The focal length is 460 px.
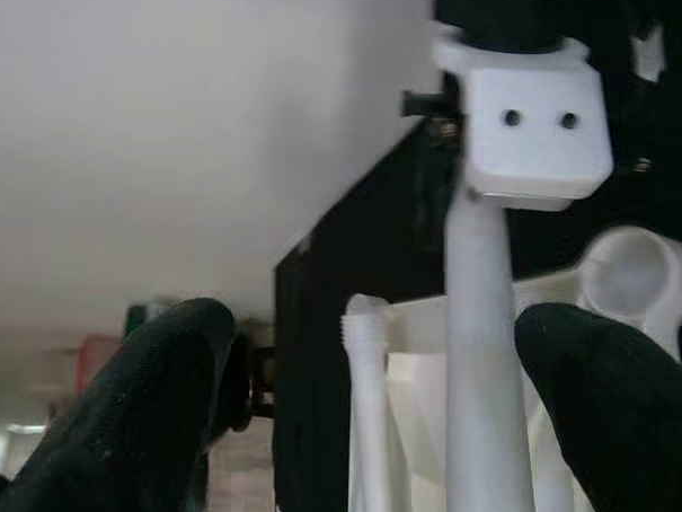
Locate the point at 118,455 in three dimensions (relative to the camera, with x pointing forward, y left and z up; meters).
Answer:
(0.060, 0.030, -0.026)

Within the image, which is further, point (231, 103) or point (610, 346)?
point (231, 103)

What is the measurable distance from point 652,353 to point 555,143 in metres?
0.089

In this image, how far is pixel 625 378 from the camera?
0.228 ft

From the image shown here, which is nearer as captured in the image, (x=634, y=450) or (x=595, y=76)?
(x=634, y=450)

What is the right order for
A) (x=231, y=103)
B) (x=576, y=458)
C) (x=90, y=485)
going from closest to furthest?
(x=90, y=485), (x=576, y=458), (x=231, y=103)

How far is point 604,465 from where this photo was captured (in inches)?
2.88

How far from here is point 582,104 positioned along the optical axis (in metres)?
0.143

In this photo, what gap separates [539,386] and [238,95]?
16.15 inches

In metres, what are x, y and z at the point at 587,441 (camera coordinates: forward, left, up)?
(0.077, -0.043, -0.032)

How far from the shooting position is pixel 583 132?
14.3 cm

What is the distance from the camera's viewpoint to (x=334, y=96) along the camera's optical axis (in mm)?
435

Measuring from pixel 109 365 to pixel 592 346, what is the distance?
0.079 m

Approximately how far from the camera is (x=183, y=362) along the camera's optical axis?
7.6 centimetres

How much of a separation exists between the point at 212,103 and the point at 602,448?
444 mm

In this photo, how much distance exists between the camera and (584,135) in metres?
0.143

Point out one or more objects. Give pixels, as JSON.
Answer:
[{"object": "leg", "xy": [487, 354]}]

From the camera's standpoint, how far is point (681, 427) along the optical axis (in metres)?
0.060
